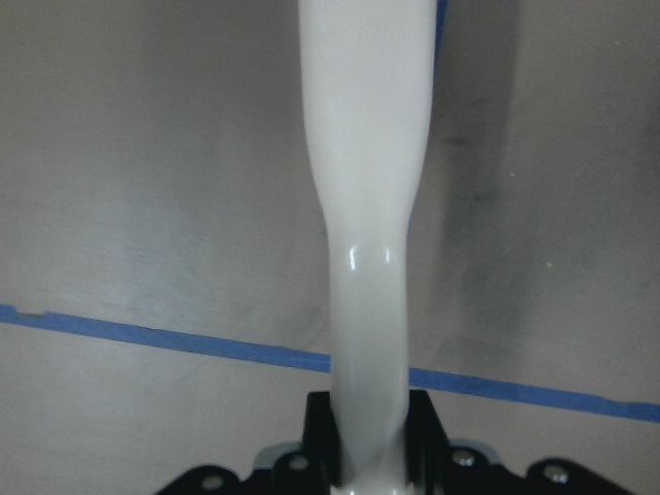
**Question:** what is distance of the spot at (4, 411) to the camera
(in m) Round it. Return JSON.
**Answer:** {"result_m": 0.26}

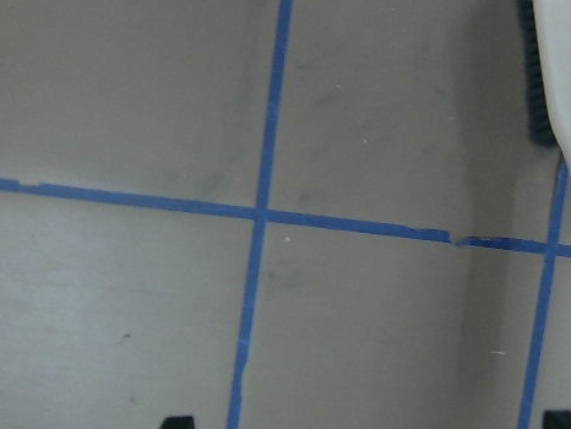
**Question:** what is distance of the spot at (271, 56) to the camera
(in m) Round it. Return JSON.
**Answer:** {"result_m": 0.45}

